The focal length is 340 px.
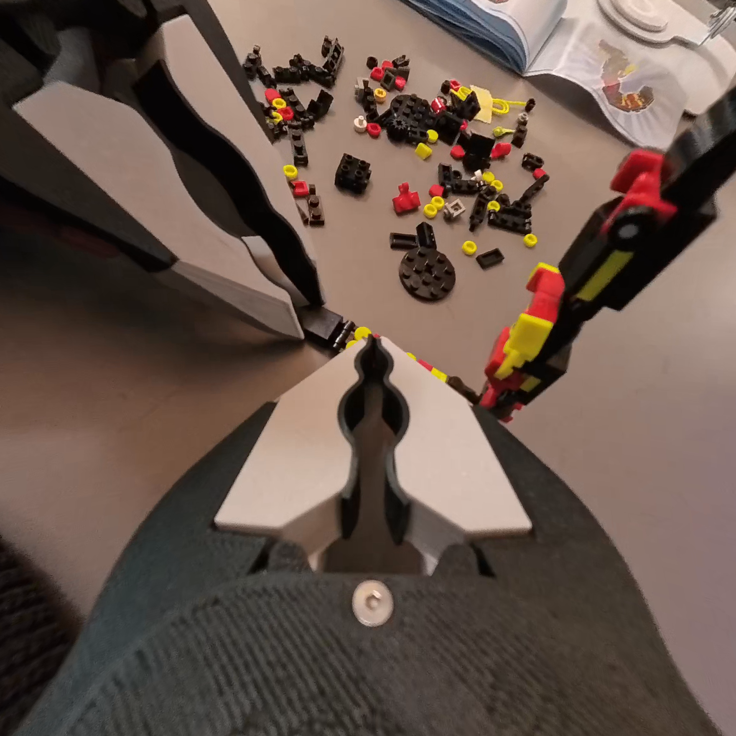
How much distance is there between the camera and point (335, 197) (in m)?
0.19

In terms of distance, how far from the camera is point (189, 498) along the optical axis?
70 millimetres

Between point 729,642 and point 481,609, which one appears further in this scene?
point 729,642

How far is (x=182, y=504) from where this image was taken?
0.225 ft

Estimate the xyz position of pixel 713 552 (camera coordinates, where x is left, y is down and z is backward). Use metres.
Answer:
(-0.173, 0.092, -0.164)

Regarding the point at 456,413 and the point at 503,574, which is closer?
the point at 503,574

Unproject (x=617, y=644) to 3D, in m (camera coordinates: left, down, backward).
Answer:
(-0.036, 0.040, -0.048)

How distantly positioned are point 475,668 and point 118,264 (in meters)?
0.19

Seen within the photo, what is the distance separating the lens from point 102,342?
143 millimetres

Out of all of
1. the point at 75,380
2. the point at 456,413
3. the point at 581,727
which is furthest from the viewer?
the point at 75,380

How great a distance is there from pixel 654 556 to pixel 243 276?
22.1 centimetres

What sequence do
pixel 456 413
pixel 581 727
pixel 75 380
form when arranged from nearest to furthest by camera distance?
1. pixel 581 727
2. pixel 456 413
3. pixel 75 380

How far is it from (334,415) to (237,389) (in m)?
0.07

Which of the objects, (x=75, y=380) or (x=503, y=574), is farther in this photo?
(x=75, y=380)

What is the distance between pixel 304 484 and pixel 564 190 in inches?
10.35

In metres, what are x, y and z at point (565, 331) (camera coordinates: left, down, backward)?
(-0.050, -0.009, -0.085)

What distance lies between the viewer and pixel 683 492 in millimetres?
172

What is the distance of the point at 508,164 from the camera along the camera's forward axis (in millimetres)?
228

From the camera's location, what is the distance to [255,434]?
0.278 feet

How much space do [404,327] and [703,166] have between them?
0.13 meters

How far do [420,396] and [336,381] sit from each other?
1.02 inches

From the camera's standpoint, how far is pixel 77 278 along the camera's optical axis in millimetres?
150

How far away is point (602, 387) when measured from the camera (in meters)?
0.18
